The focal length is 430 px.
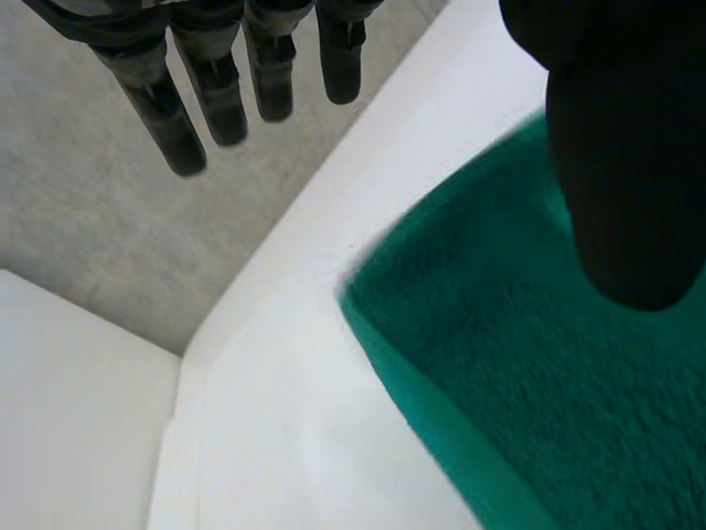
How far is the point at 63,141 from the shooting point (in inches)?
19.17

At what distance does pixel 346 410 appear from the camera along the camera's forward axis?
0.734ft

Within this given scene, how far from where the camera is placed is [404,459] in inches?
6.93

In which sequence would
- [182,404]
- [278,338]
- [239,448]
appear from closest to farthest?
[239,448], [278,338], [182,404]

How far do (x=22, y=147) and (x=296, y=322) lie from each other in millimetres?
395

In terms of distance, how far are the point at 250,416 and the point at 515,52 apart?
322 mm

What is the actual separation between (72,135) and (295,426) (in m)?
0.442

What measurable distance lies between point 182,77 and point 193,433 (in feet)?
1.270

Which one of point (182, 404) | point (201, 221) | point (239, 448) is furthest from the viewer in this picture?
point (201, 221)

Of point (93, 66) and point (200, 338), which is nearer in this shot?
point (93, 66)

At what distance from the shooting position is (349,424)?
0.708ft

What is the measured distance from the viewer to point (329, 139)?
56.9 centimetres

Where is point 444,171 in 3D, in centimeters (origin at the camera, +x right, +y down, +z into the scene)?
(6.0, -6.4, 28.7)

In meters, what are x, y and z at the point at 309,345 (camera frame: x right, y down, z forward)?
(-0.031, 0.052, 0.298)

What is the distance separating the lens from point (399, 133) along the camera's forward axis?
1.317ft

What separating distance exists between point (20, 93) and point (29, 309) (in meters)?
0.235

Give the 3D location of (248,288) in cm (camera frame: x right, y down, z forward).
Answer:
(-12.4, 2.3, 50.9)

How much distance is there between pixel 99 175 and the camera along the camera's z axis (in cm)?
50.8

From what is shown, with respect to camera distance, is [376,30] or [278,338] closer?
[278,338]

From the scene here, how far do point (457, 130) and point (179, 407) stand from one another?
395 mm

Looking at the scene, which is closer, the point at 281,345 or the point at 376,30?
the point at 281,345

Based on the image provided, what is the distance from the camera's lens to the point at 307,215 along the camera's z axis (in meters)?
0.487

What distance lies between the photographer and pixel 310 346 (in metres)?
0.297
